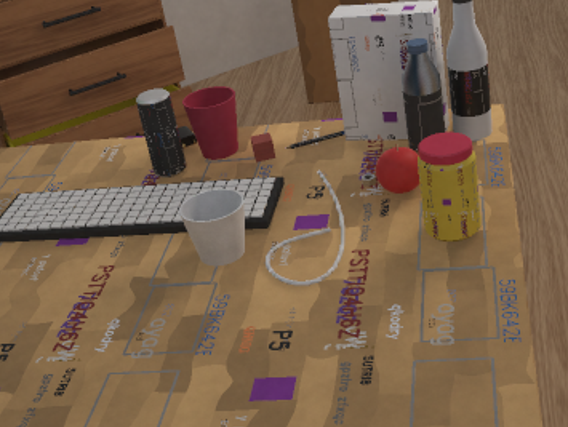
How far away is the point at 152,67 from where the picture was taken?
263.7 cm

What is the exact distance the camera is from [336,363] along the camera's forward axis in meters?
1.094

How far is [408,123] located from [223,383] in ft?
1.800

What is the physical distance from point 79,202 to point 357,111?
45.2 cm

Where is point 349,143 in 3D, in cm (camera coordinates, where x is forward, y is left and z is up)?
(157.1, -10.5, 11.2)

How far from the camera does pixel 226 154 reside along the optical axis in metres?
1.595

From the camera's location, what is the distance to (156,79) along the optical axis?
8.705 ft

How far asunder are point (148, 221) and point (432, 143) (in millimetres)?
436

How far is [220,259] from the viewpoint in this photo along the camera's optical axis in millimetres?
1307

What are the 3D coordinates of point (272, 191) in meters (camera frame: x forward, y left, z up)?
(1.442, 0.016, 0.033)

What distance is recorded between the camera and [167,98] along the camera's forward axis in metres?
1.515

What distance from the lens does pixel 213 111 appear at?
1.544m

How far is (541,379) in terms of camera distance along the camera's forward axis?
85.60 inches
